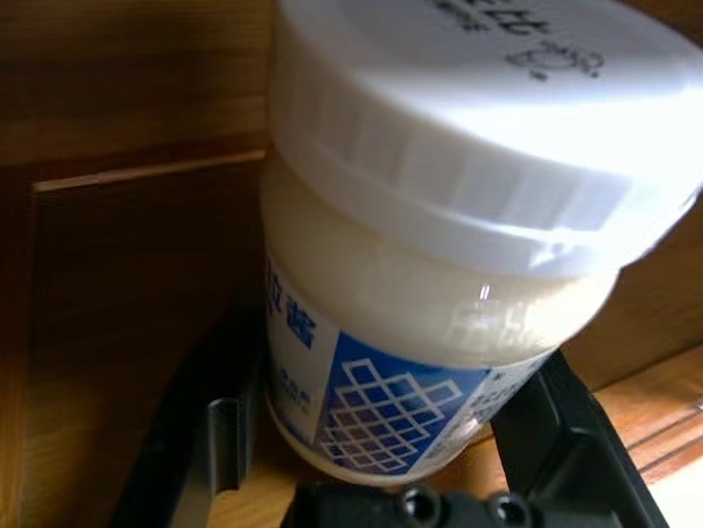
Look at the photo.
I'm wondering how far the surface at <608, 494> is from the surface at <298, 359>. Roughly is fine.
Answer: About 5 cm apart.
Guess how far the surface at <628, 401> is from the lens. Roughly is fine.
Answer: Approximately 12 cm.
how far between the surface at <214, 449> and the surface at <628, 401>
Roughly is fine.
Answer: About 11 cm apart.
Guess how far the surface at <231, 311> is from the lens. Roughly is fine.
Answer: 8 cm, roughly.
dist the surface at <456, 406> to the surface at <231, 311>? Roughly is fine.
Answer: Approximately 4 cm.
